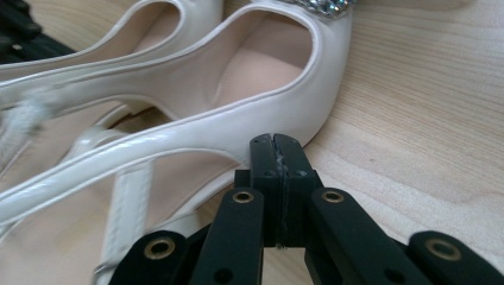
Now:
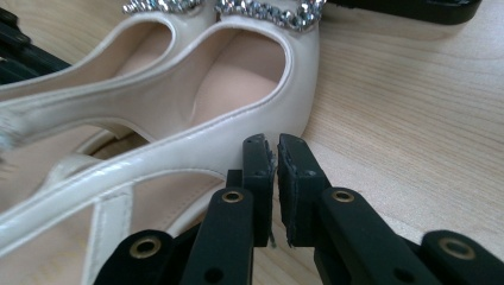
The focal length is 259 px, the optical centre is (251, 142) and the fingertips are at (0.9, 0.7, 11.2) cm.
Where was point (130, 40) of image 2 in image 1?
[142, 22]
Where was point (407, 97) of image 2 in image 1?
[420, 68]
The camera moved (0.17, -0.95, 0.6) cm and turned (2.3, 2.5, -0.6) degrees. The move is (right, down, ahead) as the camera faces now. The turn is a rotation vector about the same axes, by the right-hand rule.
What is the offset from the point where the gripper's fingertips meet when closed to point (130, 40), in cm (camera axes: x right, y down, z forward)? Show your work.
Match in image 1: (142, 22)
Lens distortion: small
Corrected for the turn = (142, 22) rotated by (-2.3, -2.5, 0.6) degrees = (132, 31)
Shift in y = 31 − 40 = -9 px, too small to triangulate
Depth ≈ 18.2 cm
Right of the camera = (x − centre x) × depth / focal length = (130 − 251) × 18.2 / 259 = -8.5 cm
Down from the camera = (y − centre y) × depth / focal length = (40 − 142) × 18.2 / 259 = -7.2 cm
From the fingertips = (right, down, depth) − fingertips = (-8.5, -7.2, 18.2) − (0.9, 0.7, 11.2) = (-9.4, -7.9, 7.0) cm
Between the fingers? no
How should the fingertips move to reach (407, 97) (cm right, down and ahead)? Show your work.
Match in image 1: (420, 68)
Lens distortion: small, but the parallax is too slight for a reliable depth
Depth ≈ 14.0 cm
Right of the camera = (x − centre x) × depth / focal length = (407 − 251) × 14.0 / 259 = 8.4 cm
Down from the camera = (y − centre y) × depth / focal length = (97 − 142) × 14.0 / 259 = -2.4 cm
From the fingertips = (right, down, depth) − fingertips = (8.4, -2.4, 14.0) − (0.9, 0.7, 11.2) = (7.5, -3.1, 2.8) cm
Between the fingers? no
